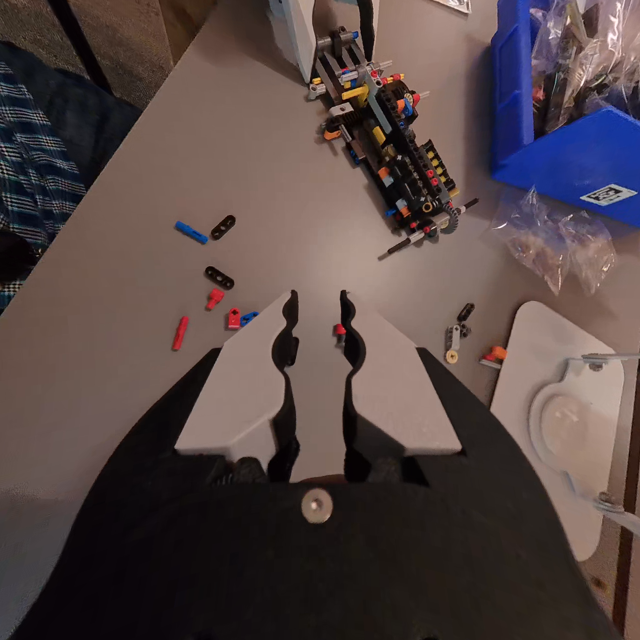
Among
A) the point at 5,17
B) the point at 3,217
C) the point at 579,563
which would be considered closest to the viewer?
the point at 3,217

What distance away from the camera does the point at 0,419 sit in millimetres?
162

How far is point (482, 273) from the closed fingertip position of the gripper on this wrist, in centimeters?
21.6

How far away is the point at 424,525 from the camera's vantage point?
47mm

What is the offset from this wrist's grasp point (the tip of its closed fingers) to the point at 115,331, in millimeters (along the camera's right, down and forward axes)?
(-141, 23, 32)

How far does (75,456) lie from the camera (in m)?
0.17

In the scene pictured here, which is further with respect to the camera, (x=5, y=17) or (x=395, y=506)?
(x=5, y=17)

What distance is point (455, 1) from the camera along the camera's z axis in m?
0.32

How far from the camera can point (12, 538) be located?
0.16 m

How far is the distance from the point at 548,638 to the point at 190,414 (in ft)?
0.25

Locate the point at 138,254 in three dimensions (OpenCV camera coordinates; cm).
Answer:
(-13.1, -4.7, 19.4)

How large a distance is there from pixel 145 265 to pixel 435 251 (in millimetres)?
254

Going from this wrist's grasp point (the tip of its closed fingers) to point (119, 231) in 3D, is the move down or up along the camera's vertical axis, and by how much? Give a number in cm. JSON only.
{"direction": "up", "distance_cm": 4.9}

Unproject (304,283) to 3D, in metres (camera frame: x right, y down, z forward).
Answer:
(-0.013, -0.031, 0.227)

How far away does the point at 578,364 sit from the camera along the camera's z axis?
0.947 feet

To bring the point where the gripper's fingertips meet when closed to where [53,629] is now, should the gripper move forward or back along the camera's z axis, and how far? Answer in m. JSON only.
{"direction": "back", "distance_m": 0.115}

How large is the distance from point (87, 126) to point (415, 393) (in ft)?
1.30

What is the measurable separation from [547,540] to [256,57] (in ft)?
1.14

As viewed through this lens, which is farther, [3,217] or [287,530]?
[3,217]

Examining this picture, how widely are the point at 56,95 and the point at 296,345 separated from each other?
34.4 centimetres

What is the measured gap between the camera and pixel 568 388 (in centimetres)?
28.2

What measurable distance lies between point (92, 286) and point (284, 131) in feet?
0.65

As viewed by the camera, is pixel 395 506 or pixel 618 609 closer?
pixel 395 506

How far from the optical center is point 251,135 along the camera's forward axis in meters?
0.23

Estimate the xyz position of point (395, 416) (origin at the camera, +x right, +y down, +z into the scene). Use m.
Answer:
(0.020, 0.025, 0.070)

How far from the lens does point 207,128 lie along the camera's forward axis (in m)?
0.22

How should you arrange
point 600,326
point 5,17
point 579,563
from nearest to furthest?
1. point 579,563
2. point 600,326
3. point 5,17
